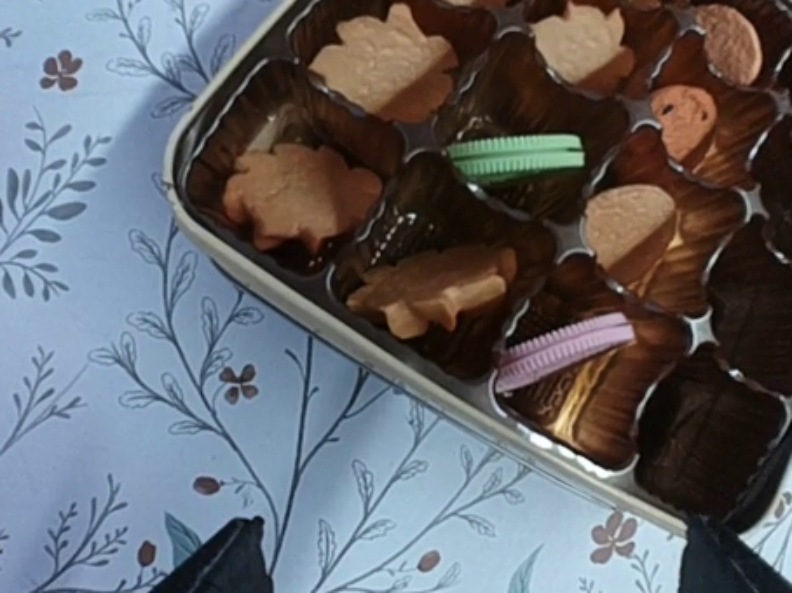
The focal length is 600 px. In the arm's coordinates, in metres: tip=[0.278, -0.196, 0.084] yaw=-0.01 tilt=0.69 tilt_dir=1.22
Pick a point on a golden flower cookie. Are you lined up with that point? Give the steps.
Golden flower cookie: pixel (386, 65)
Going straight down, the gripper lands at: (402, 476)
Offset right in the image ~ -0.011 m
Offset up in the image ~ 0.114 m
Image right, in the arm's axes = (cos(yaw), sin(yaw)) = (cos(-0.01), sin(-0.01)) = (1.000, -0.010)
Image up, in the arm's axes = (-sin(yaw), cos(yaw)) = (0.010, 1.000)
Move = offset right * image right + offset up * image up = -0.011 * (1.000, -0.010) + 0.114 * (0.010, 1.000) = (-0.010, 0.114) m
Target = tip + move = (0.278, -0.196) + (-0.010, 0.114) = (0.268, -0.082) m
Length of the move = sqrt((-0.010)**2 + 0.114**2) = 0.114 m
Lined up (within 0.02 m)? 0.114 >= 0.02, so no
